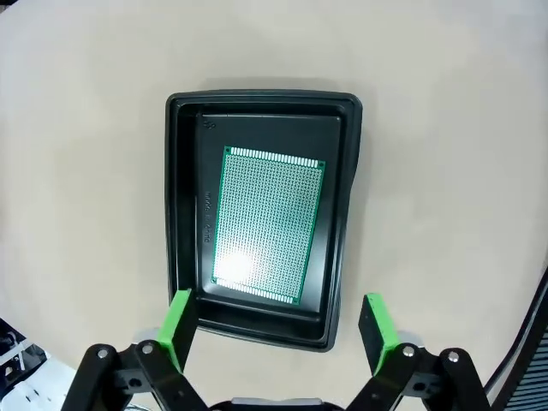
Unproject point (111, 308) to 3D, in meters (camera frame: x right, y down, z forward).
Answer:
(-0.190, 0.111, 0.311)

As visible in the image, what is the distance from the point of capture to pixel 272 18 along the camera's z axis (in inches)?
8.06

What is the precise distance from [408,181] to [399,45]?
101 mm

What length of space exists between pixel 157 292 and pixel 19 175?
0.27 m

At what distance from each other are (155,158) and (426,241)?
0.773 ft

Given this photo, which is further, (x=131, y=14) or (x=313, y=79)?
(x=131, y=14)

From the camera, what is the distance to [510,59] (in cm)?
16.5

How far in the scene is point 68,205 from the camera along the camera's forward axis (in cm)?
29.5

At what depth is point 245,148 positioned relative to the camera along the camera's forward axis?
9.17 inches

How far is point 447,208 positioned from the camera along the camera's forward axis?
0.672ft

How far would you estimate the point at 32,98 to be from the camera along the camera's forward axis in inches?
11.12

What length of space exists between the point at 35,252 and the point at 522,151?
561mm

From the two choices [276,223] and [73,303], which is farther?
[73,303]

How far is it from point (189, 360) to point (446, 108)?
338 millimetres

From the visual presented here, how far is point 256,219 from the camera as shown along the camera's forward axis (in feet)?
0.80

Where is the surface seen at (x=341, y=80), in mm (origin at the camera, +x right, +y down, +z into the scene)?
(49, -96, 205)

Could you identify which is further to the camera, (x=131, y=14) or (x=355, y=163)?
(x=131, y=14)

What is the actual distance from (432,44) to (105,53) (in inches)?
11.64

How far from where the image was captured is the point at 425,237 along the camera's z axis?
8.42 inches

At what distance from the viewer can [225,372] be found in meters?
0.29

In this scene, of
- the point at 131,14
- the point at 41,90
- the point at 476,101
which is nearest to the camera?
the point at 476,101

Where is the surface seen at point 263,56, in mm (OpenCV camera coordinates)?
(-8, -120, 213)

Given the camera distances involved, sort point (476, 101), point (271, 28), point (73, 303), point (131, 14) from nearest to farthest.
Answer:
point (476, 101)
point (271, 28)
point (131, 14)
point (73, 303)
